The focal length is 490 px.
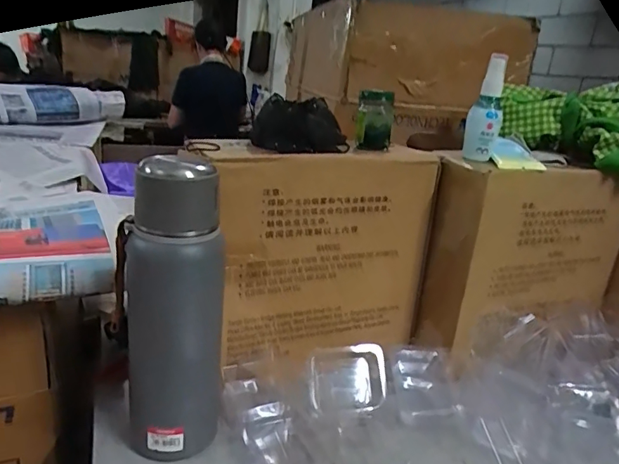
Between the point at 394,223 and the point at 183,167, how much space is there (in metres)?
0.286

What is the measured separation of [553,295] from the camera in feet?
2.132

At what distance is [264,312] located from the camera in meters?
0.542

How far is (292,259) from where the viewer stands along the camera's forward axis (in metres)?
0.539

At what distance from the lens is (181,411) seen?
0.492 meters

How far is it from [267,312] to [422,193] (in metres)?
0.228

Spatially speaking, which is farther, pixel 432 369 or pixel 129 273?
pixel 432 369

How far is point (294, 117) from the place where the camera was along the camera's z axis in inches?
20.00

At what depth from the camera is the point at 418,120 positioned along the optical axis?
0.783 m

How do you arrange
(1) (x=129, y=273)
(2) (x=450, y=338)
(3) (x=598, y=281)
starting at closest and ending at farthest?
(1) (x=129, y=273)
(2) (x=450, y=338)
(3) (x=598, y=281)

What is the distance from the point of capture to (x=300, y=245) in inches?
21.16

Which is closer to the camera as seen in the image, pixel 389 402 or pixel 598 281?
pixel 389 402

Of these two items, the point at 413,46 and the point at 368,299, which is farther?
the point at 413,46

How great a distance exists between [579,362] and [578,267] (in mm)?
141

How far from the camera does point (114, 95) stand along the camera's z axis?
1350mm

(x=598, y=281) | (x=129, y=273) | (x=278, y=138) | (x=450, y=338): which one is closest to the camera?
(x=129, y=273)

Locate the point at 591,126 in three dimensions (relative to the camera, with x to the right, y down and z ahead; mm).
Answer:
(352, -132, 603)

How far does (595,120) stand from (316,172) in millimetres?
365

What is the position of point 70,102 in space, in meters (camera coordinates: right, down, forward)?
(-0.635, -0.345, 1.295)

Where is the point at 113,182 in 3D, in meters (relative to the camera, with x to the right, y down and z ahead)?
(-0.416, -0.104, 1.034)

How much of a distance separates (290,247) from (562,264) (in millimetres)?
367

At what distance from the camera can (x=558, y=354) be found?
1.870 ft

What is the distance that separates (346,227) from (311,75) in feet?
1.986
